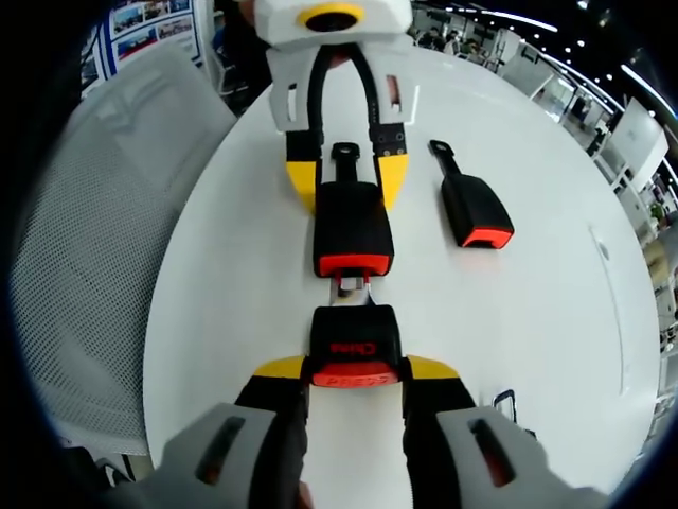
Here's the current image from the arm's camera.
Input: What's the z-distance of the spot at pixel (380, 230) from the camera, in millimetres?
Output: It's roughly 139 mm from the lens.
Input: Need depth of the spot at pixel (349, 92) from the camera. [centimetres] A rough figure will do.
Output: Estimated at 31 cm.
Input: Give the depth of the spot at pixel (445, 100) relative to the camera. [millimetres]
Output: Close to 337 mm.
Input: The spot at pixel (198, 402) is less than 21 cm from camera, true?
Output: Yes
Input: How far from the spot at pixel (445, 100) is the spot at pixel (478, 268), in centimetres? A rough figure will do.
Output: The distance is about 38 cm.
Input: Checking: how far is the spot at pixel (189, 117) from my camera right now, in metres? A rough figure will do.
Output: Its depth is about 0.19 m.
